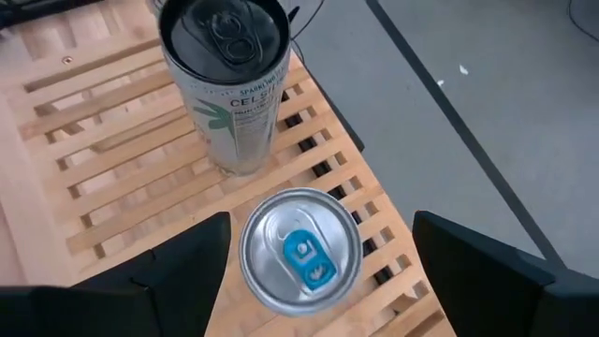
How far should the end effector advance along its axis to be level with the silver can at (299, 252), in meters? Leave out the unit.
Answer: 0.011
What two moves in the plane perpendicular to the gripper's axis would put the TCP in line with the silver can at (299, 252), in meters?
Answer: left by 0.009; down by 0.021
